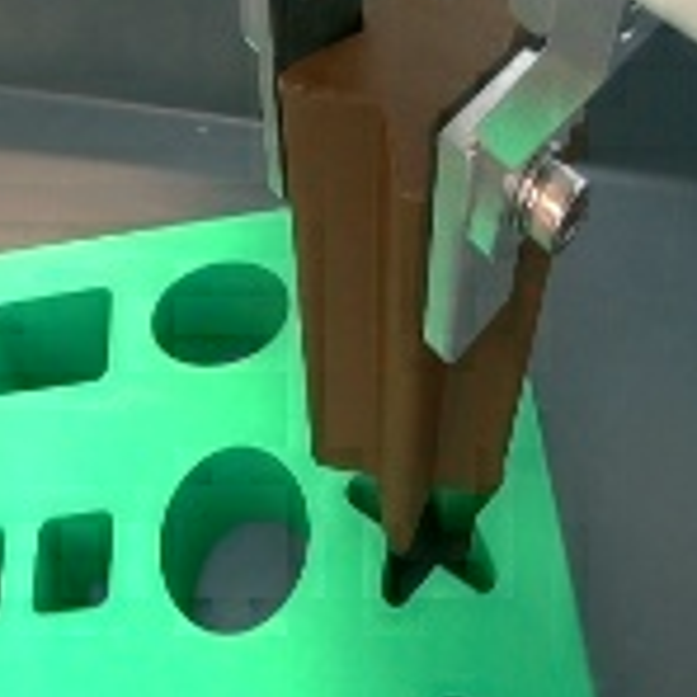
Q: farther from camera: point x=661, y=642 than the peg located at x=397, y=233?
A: yes
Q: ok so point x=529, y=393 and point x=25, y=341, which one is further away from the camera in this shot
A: point x=25, y=341
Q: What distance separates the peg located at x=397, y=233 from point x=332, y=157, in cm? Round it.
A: 2
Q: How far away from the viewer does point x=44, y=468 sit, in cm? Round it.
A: 27
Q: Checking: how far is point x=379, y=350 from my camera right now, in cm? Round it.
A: 16
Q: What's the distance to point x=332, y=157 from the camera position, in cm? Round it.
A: 14
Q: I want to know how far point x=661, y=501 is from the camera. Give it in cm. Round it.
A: 31
